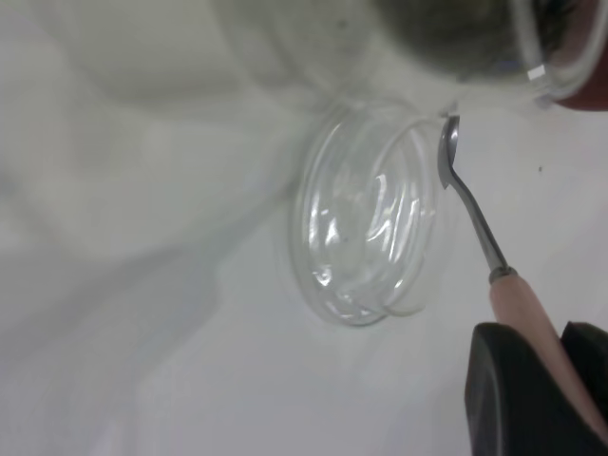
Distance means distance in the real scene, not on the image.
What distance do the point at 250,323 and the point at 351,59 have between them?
10.5 cm

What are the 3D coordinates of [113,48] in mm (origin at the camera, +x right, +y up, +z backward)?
(-50, 47, -148)

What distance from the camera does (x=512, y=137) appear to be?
1.147 feet

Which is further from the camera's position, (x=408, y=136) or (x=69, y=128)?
(x=408, y=136)

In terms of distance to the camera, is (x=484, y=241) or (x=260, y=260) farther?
(x=484, y=241)

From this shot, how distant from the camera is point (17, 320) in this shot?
139mm

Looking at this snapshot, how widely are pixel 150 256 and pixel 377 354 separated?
0.446 feet

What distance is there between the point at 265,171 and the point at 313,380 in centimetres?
8.9

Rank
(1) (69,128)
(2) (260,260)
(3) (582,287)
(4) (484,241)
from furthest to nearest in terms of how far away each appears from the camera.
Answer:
(3) (582,287)
(4) (484,241)
(2) (260,260)
(1) (69,128)

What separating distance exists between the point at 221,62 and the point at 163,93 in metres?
0.023

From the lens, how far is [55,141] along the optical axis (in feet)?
0.459

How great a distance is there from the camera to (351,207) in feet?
0.768

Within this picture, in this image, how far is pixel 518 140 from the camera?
35.7 cm

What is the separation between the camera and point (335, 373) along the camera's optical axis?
24.4 centimetres

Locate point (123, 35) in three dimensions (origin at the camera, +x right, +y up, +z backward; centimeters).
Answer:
(-4.8, 5.1, -14.9)

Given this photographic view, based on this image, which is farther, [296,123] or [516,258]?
[516,258]

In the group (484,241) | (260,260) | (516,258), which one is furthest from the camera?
(516,258)

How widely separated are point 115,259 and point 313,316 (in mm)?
91

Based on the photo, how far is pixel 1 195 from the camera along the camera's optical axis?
132 mm

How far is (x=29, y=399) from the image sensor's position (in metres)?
0.144

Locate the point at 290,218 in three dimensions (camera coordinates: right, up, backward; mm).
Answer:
(-7, 6, -208)

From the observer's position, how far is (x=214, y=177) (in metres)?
0.179
